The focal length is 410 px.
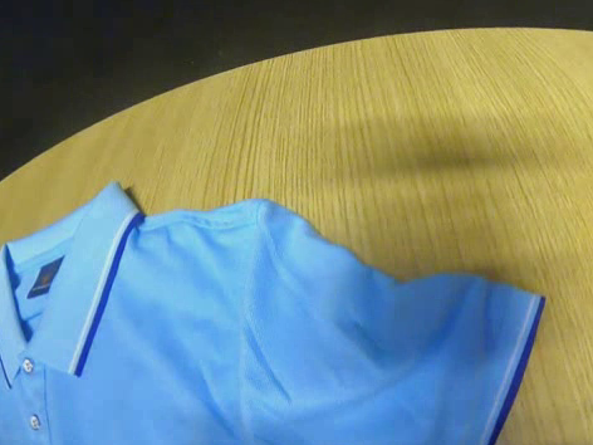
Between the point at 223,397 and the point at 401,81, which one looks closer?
the point at 223,397

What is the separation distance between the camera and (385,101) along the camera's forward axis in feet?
0.755

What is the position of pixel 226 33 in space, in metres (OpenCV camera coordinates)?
(-0.067, -0.165, 0.279)

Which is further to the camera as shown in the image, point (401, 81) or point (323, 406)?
point (401, 81)

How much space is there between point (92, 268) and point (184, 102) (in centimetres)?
16.5

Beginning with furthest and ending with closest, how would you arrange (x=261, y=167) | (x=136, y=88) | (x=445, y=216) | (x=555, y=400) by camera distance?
(x=136, y=88)
(x=261, y=167)
(x=445, y=216)
(x=555, y=400)

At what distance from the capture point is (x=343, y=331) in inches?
5.89

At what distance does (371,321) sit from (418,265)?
3.3 centimetres

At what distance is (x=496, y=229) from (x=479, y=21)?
0.734ft

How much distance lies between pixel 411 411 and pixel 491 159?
139mm

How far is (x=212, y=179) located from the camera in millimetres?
231

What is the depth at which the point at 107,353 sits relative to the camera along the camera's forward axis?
17.5 centimetres

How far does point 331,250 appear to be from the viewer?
0.172m

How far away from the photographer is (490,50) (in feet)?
0.805

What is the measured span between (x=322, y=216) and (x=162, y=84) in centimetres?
23.6

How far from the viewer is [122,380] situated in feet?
0.536

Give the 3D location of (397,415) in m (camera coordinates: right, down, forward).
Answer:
(0.032, 0.077, 0.123)

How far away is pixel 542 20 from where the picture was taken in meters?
0.249

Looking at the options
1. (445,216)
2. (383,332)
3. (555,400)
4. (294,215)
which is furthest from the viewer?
(294,215)

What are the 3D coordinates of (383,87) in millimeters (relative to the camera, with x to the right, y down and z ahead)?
(48, -98, 240)

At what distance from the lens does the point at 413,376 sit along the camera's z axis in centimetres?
13.1

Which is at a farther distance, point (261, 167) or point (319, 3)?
point (319, 3)
